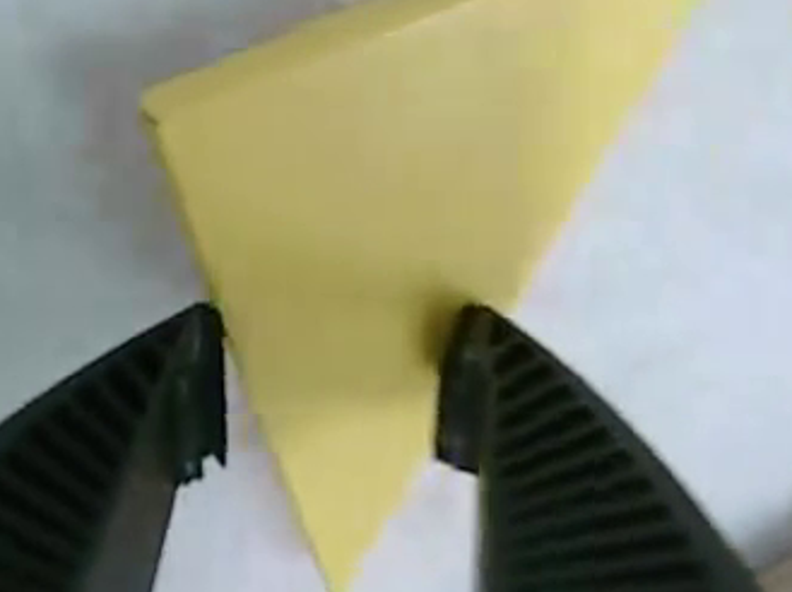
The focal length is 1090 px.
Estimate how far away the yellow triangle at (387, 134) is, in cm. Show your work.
True size ~ 4.3 cm
Opposite edges: (250, 51), (553, 234)
Size in pixels = sqrt((553 - 250)**2 + (234 - 51)**2) = 354 px
Depth = focal length * true size / size in pixels = 1090 * 4.3 / 354 = 13.2 cm
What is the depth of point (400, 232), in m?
0.126
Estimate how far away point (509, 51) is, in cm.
12.1
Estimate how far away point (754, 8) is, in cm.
12.5
